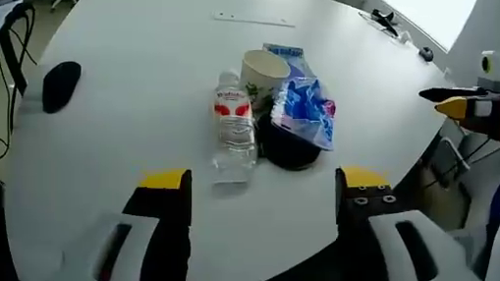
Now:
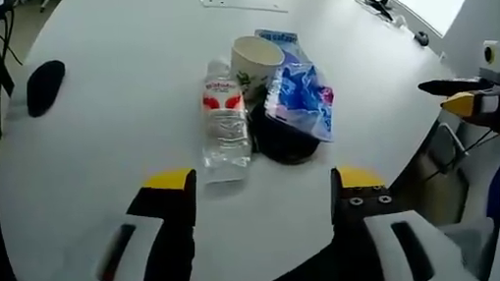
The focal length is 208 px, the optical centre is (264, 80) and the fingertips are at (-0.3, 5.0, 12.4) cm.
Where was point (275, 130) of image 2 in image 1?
[280, 137]
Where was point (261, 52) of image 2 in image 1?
[269, 65]
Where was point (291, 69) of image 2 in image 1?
[296, 82]
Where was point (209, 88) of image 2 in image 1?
[220, 97]
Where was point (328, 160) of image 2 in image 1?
[328, 167]
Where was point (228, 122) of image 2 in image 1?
[237, 128]
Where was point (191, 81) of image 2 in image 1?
[202, 89]
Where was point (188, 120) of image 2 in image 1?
[198, 125]
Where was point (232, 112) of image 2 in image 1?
[241, 119]
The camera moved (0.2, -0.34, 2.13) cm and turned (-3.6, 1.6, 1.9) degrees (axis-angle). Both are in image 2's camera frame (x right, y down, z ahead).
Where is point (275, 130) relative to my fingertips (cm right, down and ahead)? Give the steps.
Same point in image 1: (280, 137)
Lens distortion: small
With the camera's turn undone = (280, 137) rotated by (3.6, -1.6, -1.9) degrees = (276, 123)
Shift in y = 123 - 130 = -7 px, too small to triangulate
Estimated depth ~ 26.3 cm
Right of the camera = (x - centre x) * depth / focal length = (275 - 264) * 26.3 / 208 = 1.4 cm
Down from the camera = (y - centre y) * depth / focal length = (130 - 80) * 26.3 / 208 = 6.3 cm
Offset = (right, down, depth) - fingertips = (1.4, 6.3, 26.3) - (-0.3, 5.0, 12.4) = (1.7, 1.3, 13.9) cm
Would the fingertips close on that exact spot? no
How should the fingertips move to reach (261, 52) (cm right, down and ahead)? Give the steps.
Same point in image 1: (269, 65)
Lens distortion: small
With the camera's turn undone = (269, 65) rotated by (3.6, -1.6, -1.9) degrees = (262, 52)
Shift in x = 262 - 261 = 1 px, too small to triangulate
Estimated depth ~ 29.8 cm
Right of the camera = (x - centre x) * depth / focal length = (261 - 264) * 29.8 / 208 = -0.4 cm
Down from the camera = (y - centre y) * depth / focal length = (52 - 80) * 29.8 / 208 = -4.0 cm
Offset = (right, down, depth) - fingertips = (-0.4, -4.0, 29.8) - (-0.3, 5.0, 12.4) = (-0.1, -9.0, 17.4) cm
Would the fingertips close on that exact spot? no
